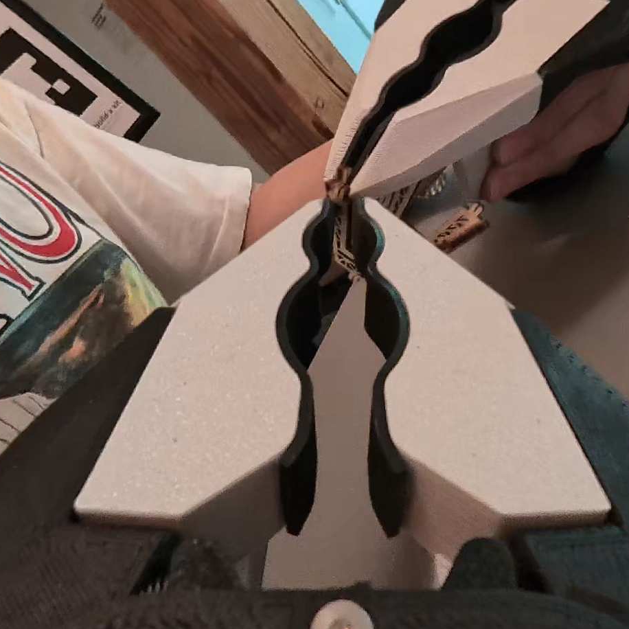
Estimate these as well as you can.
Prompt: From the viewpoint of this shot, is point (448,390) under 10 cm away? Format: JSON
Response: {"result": true}

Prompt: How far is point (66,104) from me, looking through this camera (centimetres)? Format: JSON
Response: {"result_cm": 84.0}

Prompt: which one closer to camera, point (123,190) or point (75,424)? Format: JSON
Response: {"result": "point (75,424)"}

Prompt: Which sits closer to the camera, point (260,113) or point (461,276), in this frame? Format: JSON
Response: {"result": "point (461,276)"}

